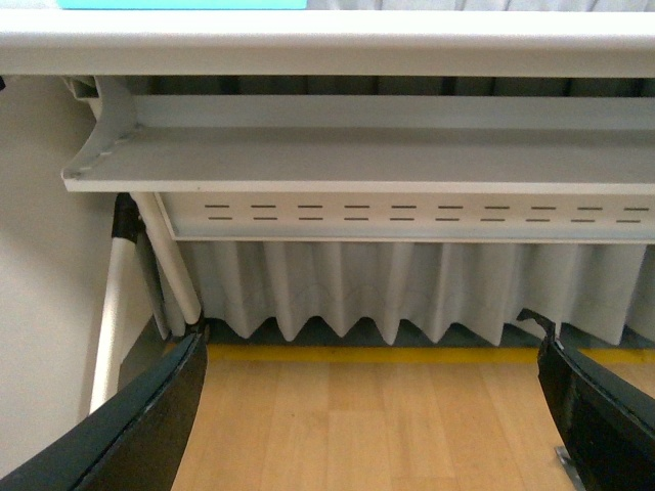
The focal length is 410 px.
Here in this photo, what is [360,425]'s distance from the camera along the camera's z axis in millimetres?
779

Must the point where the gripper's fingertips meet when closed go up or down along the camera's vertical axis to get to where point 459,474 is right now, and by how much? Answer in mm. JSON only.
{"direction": "down", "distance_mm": 363}

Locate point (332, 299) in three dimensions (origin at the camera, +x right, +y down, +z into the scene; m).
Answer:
(0.011, 0.107, 0.914)

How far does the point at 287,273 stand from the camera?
0.923 metres

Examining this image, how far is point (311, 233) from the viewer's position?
0.876 meters

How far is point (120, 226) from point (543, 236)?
853 millimetres

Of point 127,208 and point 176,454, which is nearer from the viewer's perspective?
point 176,454

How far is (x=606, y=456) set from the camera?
78mm

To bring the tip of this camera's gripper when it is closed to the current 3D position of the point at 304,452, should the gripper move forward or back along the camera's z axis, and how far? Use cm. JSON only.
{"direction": "forward", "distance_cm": 63.3}

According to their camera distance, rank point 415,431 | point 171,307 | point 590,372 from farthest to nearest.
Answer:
point 171,307 → point 415,431 → point 590,372

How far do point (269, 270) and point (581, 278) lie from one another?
72.9 cm

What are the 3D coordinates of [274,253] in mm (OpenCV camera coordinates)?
(-115, 4, 899)

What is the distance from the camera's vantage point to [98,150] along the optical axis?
63.5cm

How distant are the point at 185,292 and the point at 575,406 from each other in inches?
34.22

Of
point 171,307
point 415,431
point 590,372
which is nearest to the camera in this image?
point 590,372

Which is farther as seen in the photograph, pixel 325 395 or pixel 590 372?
pixel 325 395

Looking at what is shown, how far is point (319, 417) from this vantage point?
2.591 feet

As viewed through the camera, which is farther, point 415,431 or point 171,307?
point 171,307

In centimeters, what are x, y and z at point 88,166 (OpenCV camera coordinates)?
(-35.8, -12.8, 60.8)

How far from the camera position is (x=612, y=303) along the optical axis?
2.914ft

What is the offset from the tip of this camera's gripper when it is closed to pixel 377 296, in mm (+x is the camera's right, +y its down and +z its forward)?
(105, 81, 833)

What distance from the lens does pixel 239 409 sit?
2.617 feet

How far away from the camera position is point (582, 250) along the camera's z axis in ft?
2.994

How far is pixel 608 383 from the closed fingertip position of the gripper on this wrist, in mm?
52

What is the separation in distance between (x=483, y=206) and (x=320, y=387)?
0.492 m

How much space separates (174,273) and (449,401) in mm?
616

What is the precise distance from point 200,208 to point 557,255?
78.9cm
